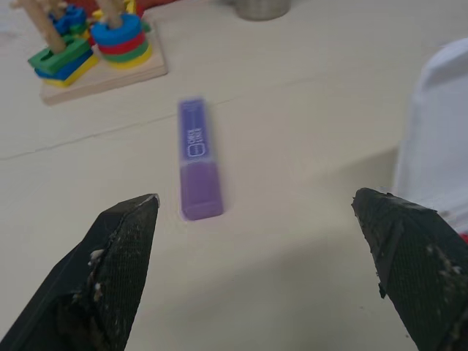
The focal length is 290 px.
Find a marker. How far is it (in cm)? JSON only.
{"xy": [200, 193], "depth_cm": 18.4}
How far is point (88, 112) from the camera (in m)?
0.273
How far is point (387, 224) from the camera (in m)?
0.081
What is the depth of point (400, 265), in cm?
7.6
